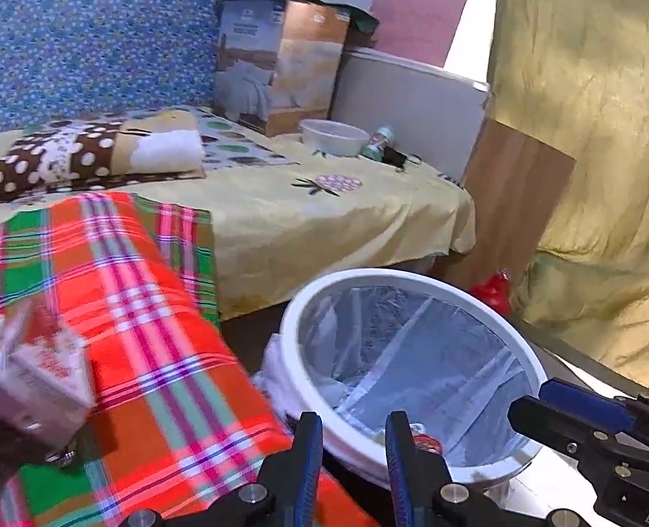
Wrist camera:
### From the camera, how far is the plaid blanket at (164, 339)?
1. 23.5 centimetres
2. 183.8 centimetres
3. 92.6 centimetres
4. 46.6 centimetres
1

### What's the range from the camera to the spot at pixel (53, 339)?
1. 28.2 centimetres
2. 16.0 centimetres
2

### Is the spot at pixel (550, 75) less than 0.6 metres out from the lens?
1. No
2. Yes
1

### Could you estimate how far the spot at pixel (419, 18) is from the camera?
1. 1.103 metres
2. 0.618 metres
1

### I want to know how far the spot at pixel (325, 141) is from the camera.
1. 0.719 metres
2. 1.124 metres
2

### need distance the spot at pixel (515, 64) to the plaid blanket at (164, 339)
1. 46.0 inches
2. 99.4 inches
1

